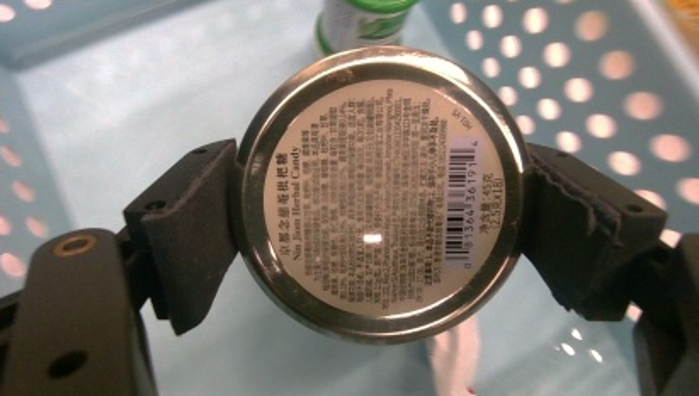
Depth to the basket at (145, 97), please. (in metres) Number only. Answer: 0.169
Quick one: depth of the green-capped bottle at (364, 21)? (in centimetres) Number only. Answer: 13.4
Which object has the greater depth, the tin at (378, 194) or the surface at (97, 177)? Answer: surface at (97, 177)
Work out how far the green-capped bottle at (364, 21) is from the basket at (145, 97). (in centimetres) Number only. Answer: 10.7
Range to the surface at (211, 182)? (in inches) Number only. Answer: 2.9
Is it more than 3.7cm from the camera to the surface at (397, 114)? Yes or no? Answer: yes
